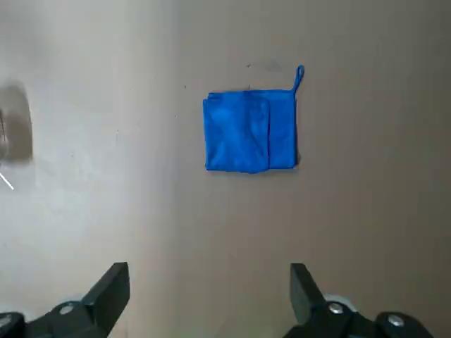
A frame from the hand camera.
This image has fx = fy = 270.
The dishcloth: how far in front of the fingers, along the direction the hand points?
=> Looks like 36.2 cm.
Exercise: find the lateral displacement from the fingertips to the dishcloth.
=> Probably 5.4 cm right.
